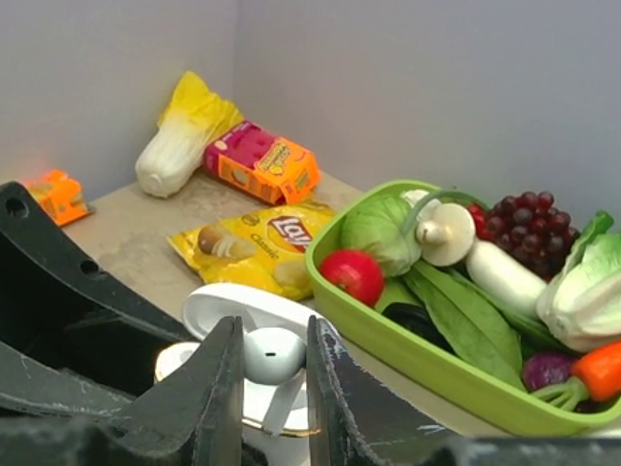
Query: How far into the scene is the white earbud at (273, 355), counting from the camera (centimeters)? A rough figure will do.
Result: 13 cm.
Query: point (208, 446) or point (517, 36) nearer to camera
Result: Point (208, 446).
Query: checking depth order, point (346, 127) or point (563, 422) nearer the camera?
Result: Point (563, 422).
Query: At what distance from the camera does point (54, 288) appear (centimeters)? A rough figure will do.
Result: 18 cm.
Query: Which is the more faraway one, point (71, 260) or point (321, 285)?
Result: Point (321, 285).
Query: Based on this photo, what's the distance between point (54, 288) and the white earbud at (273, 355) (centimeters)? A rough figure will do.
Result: 9 cm.
